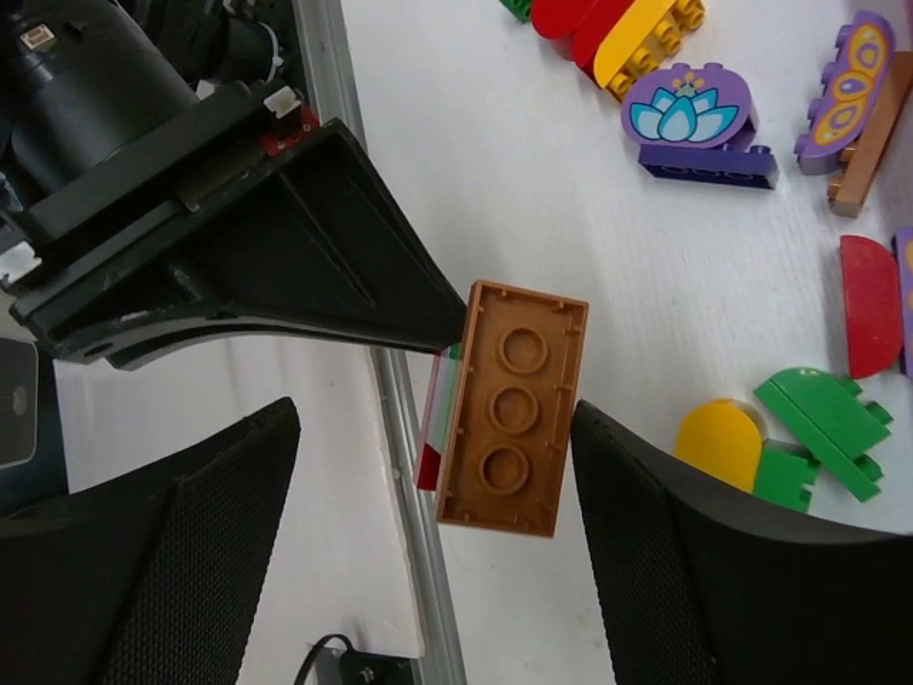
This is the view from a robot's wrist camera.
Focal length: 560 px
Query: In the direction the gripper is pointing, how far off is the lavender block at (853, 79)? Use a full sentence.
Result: For the fingertips to be even with the lavender block at (853, 79), the arm must advance 16.2 centimetres.
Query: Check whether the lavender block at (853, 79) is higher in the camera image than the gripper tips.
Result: Yes.
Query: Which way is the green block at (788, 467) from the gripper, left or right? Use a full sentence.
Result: The green block at (788, 467) is positioned to the gripper's right.
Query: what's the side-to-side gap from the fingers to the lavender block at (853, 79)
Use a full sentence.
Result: Laterally, the lavender block at (853, 79) lies away from the gripper tips by 17.7 centimetres to the right.
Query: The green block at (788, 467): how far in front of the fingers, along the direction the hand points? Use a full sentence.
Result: Measured along the approach axis, the fingertips are short of the green block at (788, 467) by 3.9 centimetres.
